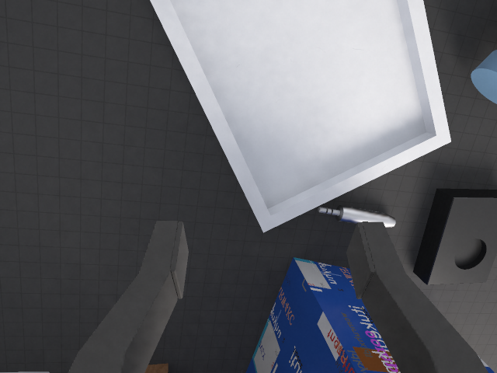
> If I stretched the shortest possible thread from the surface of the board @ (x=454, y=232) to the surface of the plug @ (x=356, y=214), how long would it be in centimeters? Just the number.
2.9
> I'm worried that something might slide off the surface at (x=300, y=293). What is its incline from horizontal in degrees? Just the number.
90
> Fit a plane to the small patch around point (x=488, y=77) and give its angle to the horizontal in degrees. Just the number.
90
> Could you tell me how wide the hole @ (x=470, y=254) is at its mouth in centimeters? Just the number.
2.4
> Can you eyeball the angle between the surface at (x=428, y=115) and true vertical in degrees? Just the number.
1
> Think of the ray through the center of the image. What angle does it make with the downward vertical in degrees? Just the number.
23
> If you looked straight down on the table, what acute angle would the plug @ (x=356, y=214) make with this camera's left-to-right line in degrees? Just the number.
15
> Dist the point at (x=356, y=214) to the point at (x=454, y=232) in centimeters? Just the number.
6.8
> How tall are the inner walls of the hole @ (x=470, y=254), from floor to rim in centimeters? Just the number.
0.4
